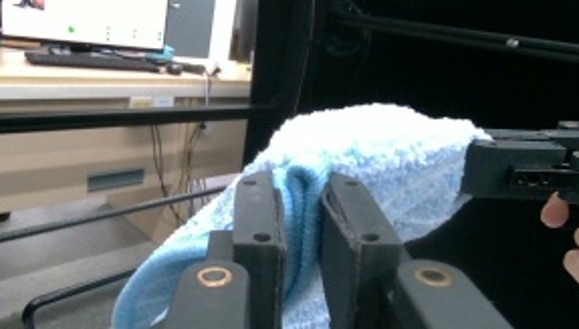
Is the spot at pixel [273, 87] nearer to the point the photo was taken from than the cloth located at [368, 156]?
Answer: No.
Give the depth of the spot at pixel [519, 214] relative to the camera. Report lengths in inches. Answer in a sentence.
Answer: Along the camera's viewing axis, the spot at pixel [519, 214] is 43.7 in out.
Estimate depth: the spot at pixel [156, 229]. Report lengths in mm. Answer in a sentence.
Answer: The distance between the lens and the spot at pixel [156, 229] is 1833 mm.
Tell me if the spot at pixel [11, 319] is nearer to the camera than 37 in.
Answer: No.
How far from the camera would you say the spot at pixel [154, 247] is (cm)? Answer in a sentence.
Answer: From where the picture was taken, the spot at pixel [154, 247] is about 179.8 cm away.
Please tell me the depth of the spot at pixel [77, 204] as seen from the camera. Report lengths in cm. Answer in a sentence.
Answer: Looking through the camera, the spot at pixel [77, 204] is about 203.7 cm away.
